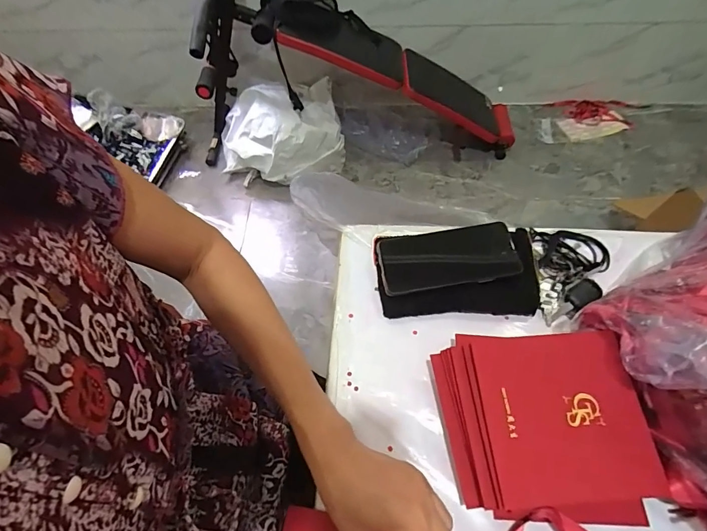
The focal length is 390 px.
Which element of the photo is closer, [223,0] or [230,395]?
[230,395]

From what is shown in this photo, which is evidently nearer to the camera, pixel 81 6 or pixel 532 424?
pixel 532 424

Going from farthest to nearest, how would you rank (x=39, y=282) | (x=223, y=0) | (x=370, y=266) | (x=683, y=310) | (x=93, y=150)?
(x=223, y=0), (x=370, y=266), (x=683, y=310), (x=93, y=150), (x=39, y=282)

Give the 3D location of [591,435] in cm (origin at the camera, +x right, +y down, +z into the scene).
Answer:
(20.7, 14.8, 34.2)

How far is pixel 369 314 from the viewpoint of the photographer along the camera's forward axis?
484mm

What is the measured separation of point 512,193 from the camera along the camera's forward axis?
1.531m

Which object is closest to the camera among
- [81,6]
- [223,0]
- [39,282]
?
[39,282]

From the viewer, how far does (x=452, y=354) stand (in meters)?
0.395

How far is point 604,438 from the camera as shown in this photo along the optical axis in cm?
34.1

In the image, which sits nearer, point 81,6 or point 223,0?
point 223,0

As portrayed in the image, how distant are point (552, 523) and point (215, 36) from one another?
69.60 inches

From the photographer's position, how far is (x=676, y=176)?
1.569 metres

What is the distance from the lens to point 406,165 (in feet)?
5.559

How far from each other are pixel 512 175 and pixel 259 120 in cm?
104.8

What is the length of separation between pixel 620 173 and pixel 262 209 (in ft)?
4.859

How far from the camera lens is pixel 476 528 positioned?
364mm

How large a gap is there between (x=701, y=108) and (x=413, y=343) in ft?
6.486

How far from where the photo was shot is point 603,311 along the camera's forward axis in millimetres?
373

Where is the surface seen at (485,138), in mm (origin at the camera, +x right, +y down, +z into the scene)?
(537, -517, 1597)

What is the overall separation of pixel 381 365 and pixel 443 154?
4.791ft

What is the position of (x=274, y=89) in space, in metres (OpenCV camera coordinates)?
(-0.329, -0.732, 1.642)

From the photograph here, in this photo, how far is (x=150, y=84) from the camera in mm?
1785

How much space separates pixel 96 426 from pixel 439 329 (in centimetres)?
34.9
